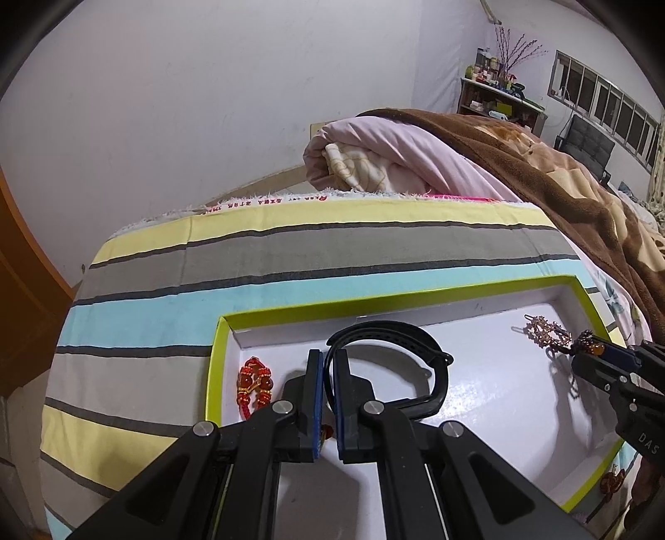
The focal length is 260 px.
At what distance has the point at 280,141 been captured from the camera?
103.2cm

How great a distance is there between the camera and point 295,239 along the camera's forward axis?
0.203m

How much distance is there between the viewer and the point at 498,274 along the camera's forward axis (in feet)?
0.617

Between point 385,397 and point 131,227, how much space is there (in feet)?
0.998

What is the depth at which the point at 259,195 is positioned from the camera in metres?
1.160

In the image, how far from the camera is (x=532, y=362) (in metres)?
0.136

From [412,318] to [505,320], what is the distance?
0.083 metres

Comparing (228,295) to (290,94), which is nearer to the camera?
(228,295)

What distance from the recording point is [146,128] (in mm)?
612

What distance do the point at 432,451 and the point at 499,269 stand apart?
0.620 feet

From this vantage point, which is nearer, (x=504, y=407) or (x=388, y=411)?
(x=388, y=411)

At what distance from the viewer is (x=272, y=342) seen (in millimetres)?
139

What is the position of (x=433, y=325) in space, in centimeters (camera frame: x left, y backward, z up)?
(-6.7, -15.4, -2.3)

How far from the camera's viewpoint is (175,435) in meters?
0.108

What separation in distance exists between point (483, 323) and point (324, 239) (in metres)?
0.138

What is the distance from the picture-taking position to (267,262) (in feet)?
0.618

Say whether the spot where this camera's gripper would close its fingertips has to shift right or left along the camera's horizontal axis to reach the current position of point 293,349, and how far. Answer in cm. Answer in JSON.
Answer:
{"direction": "left", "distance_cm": 2.0}

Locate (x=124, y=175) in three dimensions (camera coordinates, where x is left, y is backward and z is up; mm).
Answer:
(792, -671, 441)

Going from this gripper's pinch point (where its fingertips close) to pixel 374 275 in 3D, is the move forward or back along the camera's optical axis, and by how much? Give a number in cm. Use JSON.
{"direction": "forward", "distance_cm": 5.2}

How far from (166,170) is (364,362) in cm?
107.2

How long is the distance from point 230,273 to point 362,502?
17.2cm

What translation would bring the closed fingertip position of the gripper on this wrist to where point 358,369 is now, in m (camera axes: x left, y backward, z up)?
(-0.016, -0.007, -0.010)

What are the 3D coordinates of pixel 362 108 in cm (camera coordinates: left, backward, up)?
(-17.9, -114.4, 100.6)

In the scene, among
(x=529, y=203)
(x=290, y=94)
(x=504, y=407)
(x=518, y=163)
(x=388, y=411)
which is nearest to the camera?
(x=388, y=411)

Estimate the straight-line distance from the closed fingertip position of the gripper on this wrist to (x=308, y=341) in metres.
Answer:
0.018

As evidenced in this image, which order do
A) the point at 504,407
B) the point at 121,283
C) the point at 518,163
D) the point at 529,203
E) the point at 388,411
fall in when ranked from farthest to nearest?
the point at 518,163
the point at 529,203
the point at 121,283
the point at 504,407
the point at 388,411

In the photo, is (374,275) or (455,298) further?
(374,275)
